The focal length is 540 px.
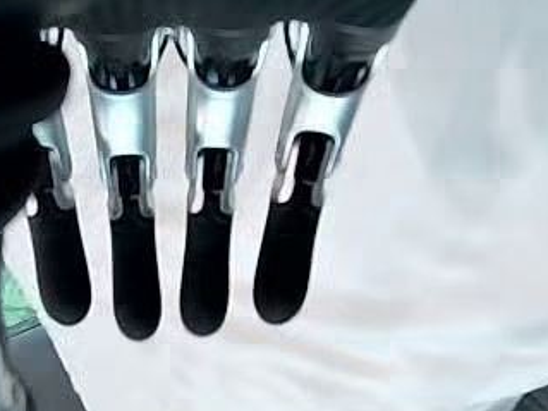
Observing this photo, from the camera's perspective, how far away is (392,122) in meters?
0.232

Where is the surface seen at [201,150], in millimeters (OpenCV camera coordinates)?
(-18, -14, 140)

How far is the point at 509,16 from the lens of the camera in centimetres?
20.2

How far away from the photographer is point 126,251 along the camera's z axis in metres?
0.146

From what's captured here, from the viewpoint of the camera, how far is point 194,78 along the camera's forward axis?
0.134m

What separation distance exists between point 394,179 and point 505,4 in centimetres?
6.6

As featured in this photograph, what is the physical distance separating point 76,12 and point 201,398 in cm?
40.1

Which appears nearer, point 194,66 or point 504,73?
point 194,66

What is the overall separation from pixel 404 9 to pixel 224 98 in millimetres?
45

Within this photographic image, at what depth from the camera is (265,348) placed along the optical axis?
32.6 cm

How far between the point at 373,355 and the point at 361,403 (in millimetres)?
46

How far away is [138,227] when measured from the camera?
0.144 m

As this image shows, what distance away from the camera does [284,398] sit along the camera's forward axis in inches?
13.29

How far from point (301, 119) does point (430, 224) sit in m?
0.127

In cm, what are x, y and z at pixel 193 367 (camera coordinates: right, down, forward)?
(-6.0, 12.6, 41.1)

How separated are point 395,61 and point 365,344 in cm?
13.7

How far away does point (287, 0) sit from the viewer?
8.1 cm

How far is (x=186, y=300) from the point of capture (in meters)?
0.157

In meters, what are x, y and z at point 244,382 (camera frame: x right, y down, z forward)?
(-0.018, 0.119, 0.359)
